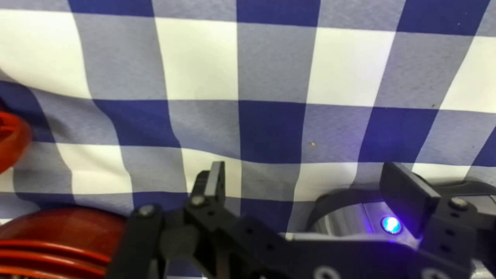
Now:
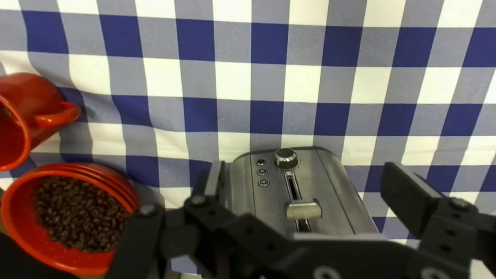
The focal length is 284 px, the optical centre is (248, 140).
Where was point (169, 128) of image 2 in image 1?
[212, 151]
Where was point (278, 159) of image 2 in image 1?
hidden
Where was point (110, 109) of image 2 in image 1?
[95, 119]
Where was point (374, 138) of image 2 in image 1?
out of view
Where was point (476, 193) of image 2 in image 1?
out of view
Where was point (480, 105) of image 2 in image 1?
out of view
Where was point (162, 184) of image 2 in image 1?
hidden
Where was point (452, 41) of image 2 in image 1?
out of view
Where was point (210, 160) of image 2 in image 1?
[277, 199]
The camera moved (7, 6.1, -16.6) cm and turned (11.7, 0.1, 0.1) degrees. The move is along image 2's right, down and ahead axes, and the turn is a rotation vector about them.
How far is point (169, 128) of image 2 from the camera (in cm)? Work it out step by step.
Match in image 1: (212, 151)
Lens distortion: small
With the camera's turn undone = (212, 151) rotated by (-11.7, -0.1, -0.1) degrees = (210, 210)
Parallax in y = 210 − 128 = 82 px
Pixels from centre = 210 − 140 = 70 px
Depth = (focal length × move down − pixels from centre × move ahead) / parallax = (284 × 6.1 − 70 × (-16.6)) / 82 = (1732.4 − (-1162)) / 82 = 2894.4 / 82 = 35.3 cm
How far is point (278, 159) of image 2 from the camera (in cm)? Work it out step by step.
Match in image 1: hidden, so can't triangulate
Estimated depth ≈ 31.1 cm
